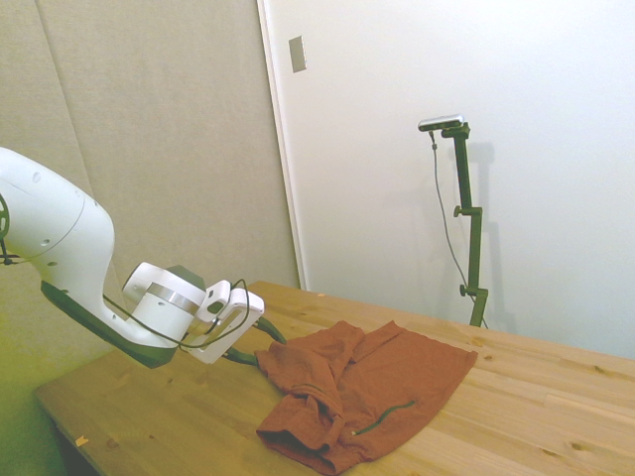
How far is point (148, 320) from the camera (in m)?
0.65
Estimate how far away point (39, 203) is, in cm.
46.0
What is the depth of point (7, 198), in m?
0.43
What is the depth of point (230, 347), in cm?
87.3
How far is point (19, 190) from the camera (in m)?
0.44
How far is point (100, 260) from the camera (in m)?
0.54
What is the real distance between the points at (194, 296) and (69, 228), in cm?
24.9
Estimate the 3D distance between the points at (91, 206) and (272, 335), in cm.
46.8
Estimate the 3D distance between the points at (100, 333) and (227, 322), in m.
0.28
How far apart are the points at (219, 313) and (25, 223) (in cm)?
40.5
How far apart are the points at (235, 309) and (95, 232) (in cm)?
35.1
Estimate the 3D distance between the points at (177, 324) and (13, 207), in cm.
30.9
